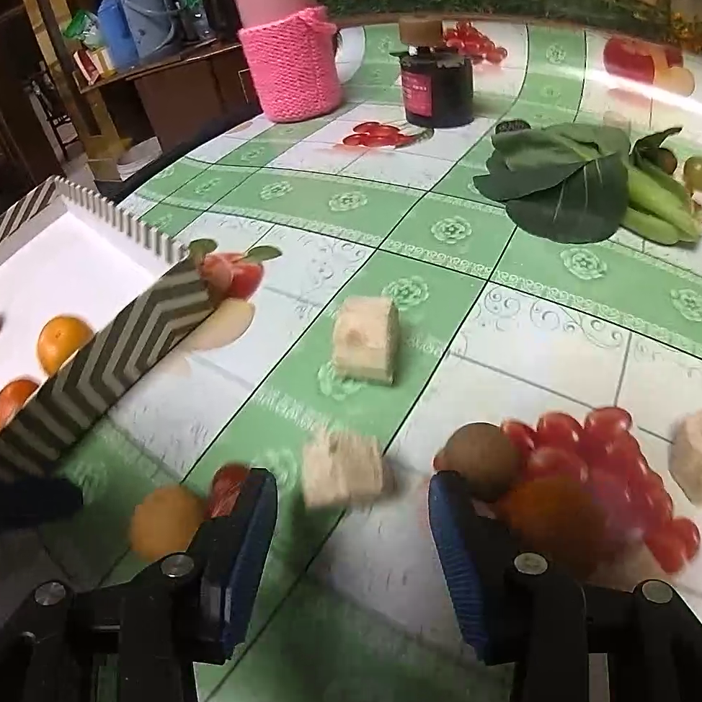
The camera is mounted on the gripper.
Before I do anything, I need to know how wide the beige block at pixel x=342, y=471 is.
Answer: 0.9 in
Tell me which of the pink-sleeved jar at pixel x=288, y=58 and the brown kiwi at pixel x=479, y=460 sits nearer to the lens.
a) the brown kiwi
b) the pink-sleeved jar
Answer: a
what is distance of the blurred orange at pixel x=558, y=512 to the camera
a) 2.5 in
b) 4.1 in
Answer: b
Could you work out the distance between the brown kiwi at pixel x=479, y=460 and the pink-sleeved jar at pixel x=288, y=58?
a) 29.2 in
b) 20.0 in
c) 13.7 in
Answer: c
